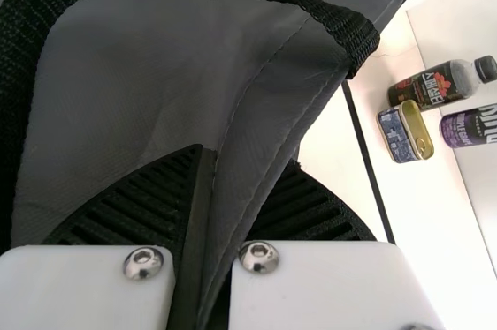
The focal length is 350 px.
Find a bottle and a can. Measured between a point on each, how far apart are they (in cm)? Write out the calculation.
Bottle: pixel (451, 81), depth ≈ 52.3 cm
Can: pixel (408, 140), depth ≈ 54.0 cm
Offset in the image plane ≈ 10.9 cm
Depth offset = 54.0 − 52.3 = 1.7 cm
Distance = √(offset in the image plane² + depth offset²) = √(10.9² + 1.7²) = 11.0 cm
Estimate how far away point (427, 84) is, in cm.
54.9
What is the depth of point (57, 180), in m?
0.17
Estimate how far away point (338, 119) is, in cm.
51.4
